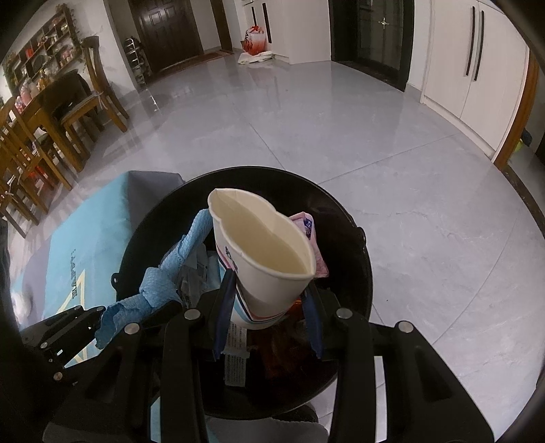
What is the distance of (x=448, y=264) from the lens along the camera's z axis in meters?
0.44

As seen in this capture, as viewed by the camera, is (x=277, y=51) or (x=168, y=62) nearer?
(x=277, y=51)

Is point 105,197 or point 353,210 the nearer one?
point 105,197

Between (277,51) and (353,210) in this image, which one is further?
(277,51)

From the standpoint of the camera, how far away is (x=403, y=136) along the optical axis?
765mm

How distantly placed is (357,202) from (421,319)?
38.8 cm

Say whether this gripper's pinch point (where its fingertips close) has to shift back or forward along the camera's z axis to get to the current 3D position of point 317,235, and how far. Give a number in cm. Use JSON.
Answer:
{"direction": "forward", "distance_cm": 6.7}

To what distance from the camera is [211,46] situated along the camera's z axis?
9.316 ft

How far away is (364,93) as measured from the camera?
104.5 centimetres

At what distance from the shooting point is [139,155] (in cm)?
95.0

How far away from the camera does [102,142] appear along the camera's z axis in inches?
50.27

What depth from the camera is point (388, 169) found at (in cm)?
65.7

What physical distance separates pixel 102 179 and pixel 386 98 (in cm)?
178.7

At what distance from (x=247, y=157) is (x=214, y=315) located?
75.8 centimetres

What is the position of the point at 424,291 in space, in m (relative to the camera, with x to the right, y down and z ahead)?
(0.398, 0.180, 0.415)

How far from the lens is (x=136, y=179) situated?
13.38 inches

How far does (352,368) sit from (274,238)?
0.08m

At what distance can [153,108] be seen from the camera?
54.64 inches

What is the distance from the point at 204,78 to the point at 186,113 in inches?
33.35

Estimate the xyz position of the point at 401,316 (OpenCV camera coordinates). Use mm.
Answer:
(314, 225, 397)

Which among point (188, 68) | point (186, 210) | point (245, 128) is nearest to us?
point (186, 210)

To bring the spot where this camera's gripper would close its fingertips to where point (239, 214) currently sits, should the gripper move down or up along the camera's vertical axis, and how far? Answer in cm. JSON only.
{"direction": "up", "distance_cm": 4.1}

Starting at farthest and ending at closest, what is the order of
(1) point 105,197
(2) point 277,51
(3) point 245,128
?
(2) point 277,51
(3) point 245,128
(1) point 105,197

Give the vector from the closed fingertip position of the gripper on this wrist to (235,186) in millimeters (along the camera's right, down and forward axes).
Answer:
(-37, -73, 80)

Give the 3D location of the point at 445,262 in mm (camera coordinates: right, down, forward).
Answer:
(505, 116, 443)

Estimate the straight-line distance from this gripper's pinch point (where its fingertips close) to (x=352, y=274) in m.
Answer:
0.07

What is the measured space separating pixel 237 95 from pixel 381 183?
3.486ft
